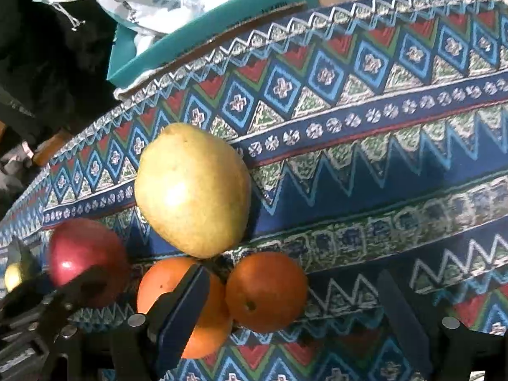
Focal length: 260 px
### Can the hand, opened 4 inches, get around the small orange seen at (267, 285)?
Yes

### Please report the distance between the lens and the large orange seen at (211, 331). Use a full sentence.
The camera sees the large orange seen at (211, 331) at a depth of 5 inches.

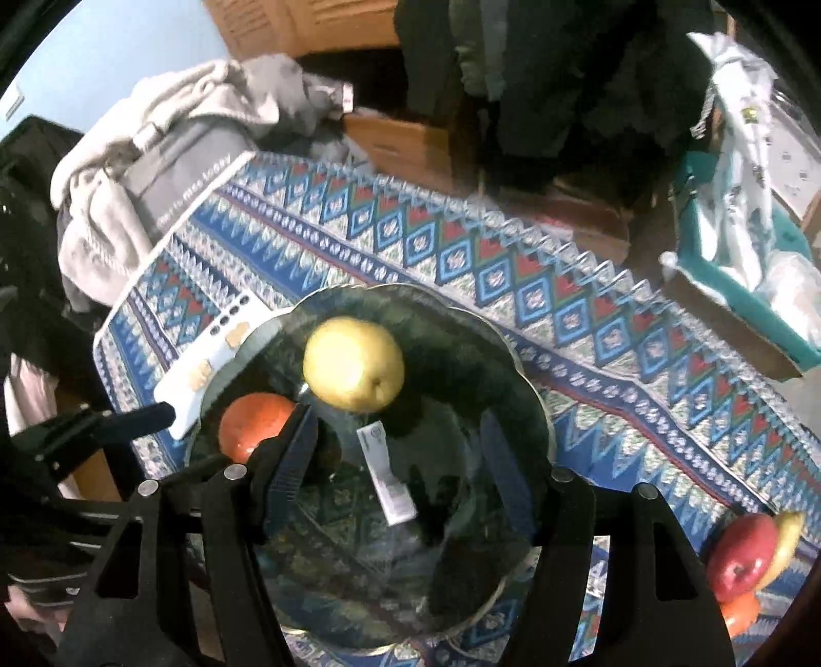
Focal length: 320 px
### Can the hand, opened 1 inch, get around the pear seen at (352, 362)?
No

### Please report the distance between the lens and the orange fruit seen at (255, 417). Use a full sentence.
The camera sees the orange fruit seen at (255, 417) at a depth of 7 inches.

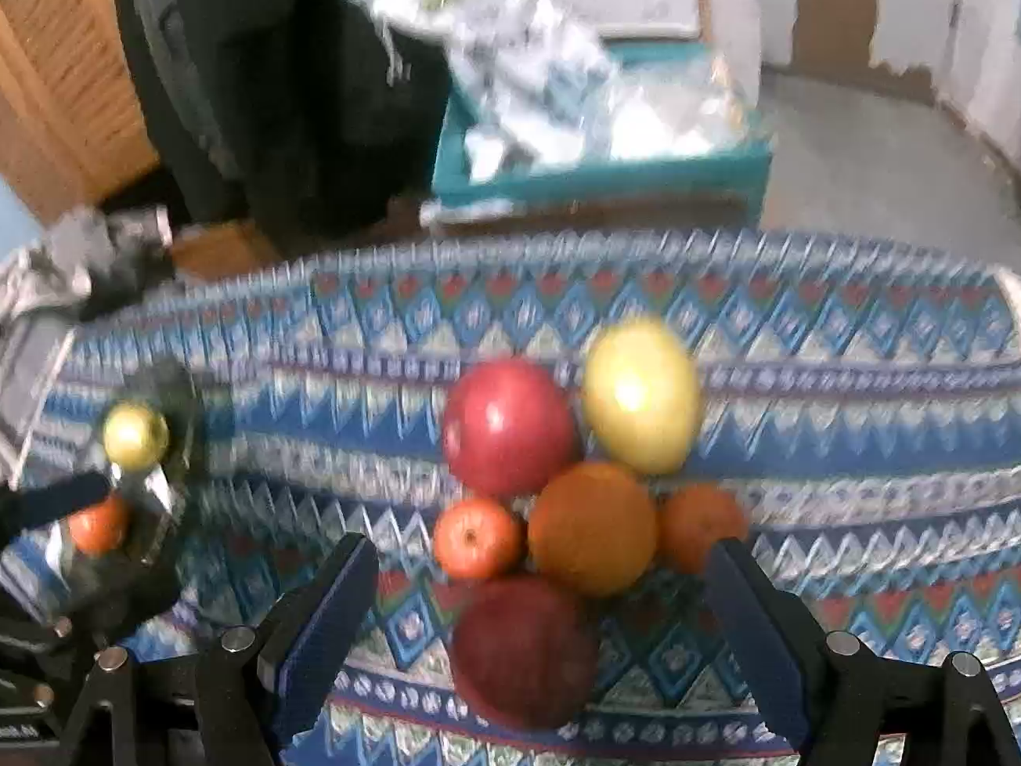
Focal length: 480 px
### Can the hand, opened 2 inches, get around the red apple seen at (510, 435)?
No

### Please report the distance between the lens and the orange fruit seen at (593, 519). Use a full sentence.
The camera sees the orange fruit seen at (593, 519) at a depth of 8 inches.

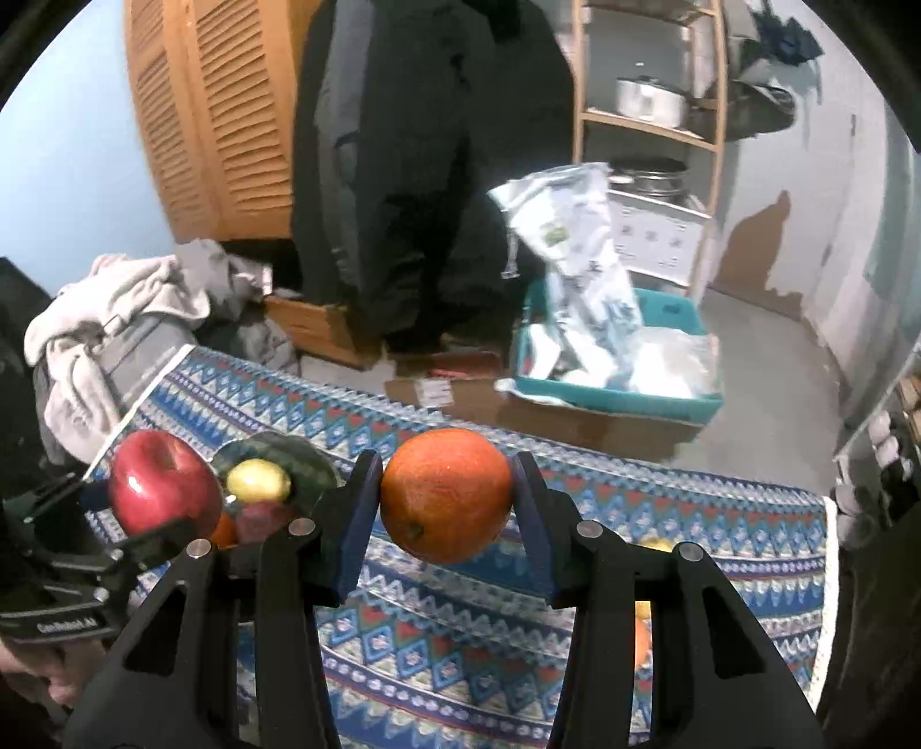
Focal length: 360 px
### Can the hand, opened 3.3 inches, get around the large orange seen at (446, 487)?
Yes

### Please report the distance between the lens and the large orange seen at (446, 487). Use a full sentence.
The camera sees the large orange seen at (446, 487) at a depth of 4 inches.

